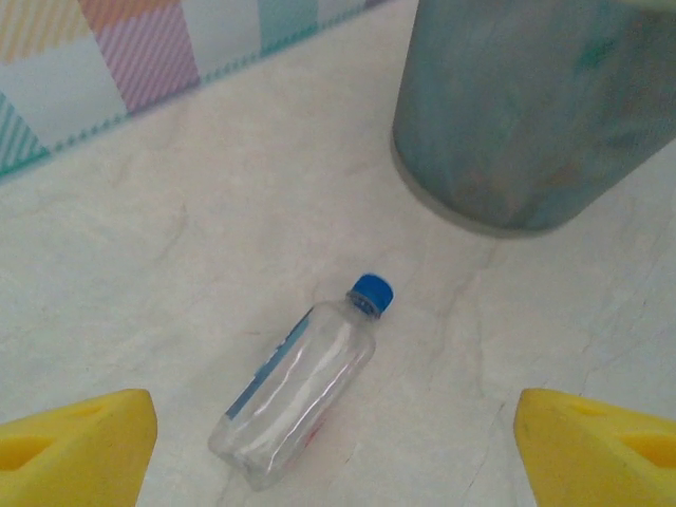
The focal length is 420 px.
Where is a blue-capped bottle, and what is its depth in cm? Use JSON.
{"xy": [301, 386], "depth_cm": 26.7}
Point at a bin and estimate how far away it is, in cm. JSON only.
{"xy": [528, 117], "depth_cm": 27.2}
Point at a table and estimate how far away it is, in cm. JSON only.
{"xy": [128, 243], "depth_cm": 35.5}
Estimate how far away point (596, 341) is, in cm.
35.2
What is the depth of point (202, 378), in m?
0.31
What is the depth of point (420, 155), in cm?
36.4
